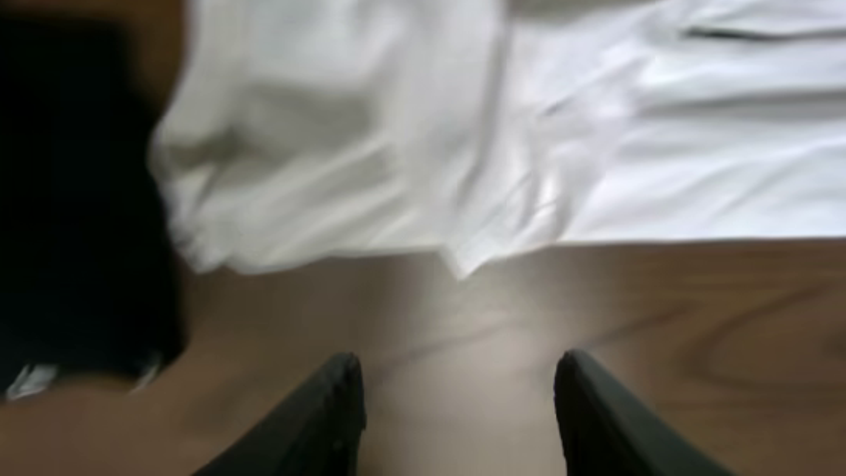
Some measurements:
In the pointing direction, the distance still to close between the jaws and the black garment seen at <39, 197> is 12.4 cm.
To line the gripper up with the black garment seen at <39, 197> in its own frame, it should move 18.4 cm to the left and 2.4 cm down.
